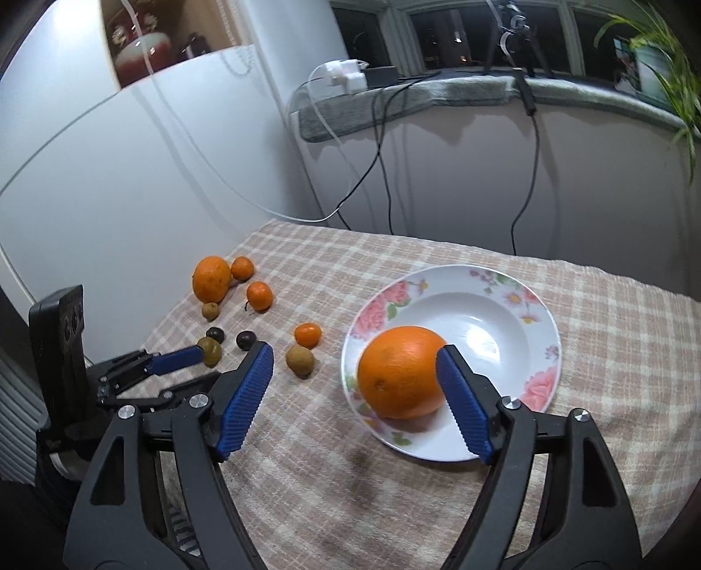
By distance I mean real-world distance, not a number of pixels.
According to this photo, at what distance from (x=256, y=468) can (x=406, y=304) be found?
208mm

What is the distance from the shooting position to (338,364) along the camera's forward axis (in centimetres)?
25.0

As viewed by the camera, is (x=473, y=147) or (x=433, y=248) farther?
(x=473, y=147)

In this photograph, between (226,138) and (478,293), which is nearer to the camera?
(478,293)

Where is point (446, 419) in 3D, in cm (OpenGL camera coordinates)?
(6.9, -10.6, -17.2)

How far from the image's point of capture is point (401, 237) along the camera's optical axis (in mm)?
376

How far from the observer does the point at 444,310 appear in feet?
0.81

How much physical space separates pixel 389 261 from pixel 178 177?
391 mm

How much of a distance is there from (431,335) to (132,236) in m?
0.46

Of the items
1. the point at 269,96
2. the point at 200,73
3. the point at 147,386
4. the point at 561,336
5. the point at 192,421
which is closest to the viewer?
the point at 192,421

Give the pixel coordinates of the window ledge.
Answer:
[438,94]

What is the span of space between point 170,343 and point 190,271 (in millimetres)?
157

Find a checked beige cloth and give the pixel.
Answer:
(438, 504)

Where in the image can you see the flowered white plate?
(547, 333)

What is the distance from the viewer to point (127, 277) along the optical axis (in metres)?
0.34

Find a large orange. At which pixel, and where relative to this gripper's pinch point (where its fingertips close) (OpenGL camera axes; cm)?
[401, 372], offset (2.7, -1.8, -1.7)

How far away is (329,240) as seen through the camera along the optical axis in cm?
41.6

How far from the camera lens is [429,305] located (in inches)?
9.87

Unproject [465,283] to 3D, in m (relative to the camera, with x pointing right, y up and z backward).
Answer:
(0.108, -0.007, -0.244)

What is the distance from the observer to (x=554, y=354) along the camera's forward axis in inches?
6.11

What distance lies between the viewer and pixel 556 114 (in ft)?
0.79
